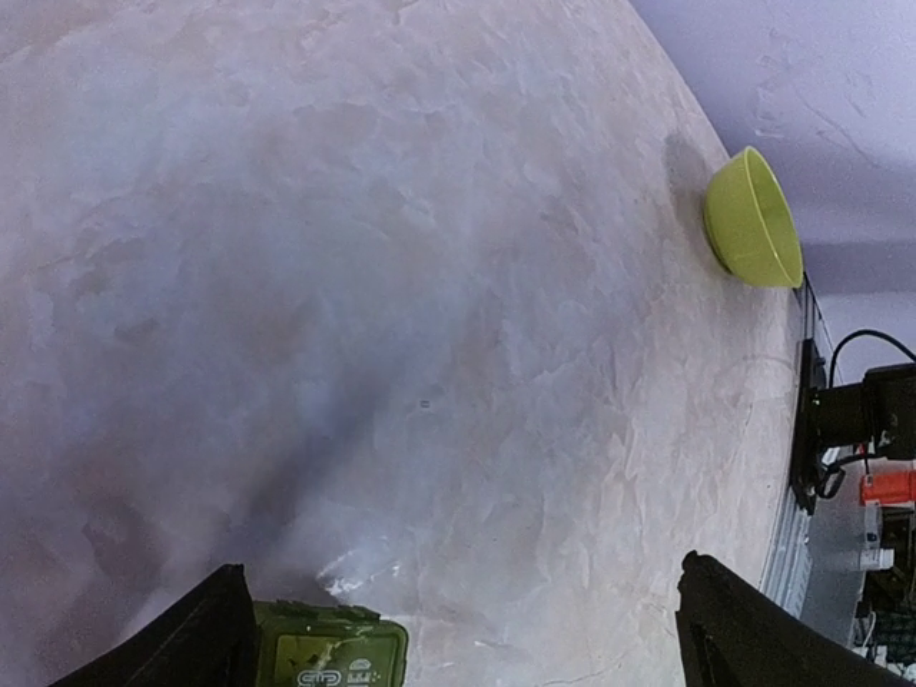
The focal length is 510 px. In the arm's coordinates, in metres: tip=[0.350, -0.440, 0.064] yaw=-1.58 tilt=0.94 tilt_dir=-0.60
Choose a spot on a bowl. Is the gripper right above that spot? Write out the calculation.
Bowl: at (749, 222)
Going straight down, the gripper lands at: (351, 561)
Error right in the picture ≈ 0.253 m
Error up in the picture ≈ 0.179 m
Picture right, in the arm's axes = (cos(yaw), sin(yaw)) = (cos(-1.58), sin(-1.58)) = (-0.009, -1.000)
Picture up, in the arm's axes = (-sin(yaw), cos(yaw)) = (1.000, -0.009)
Move = error right * picture right + error up * picture up = 0.253 * (-0.009, -1.000) + 0.179 * (1.000, -0.009) = (0.177, -0.255) m
Target = tip + move = (0.350, -0.440) + (0.177, -0.255) = (0.527, -0.695) m
Distance to move = sqrt(0.177^2 + (-0.255)^2) = 0.310 m
Lined up (within 0.02 m)? 0.310 >= 0.02, so no
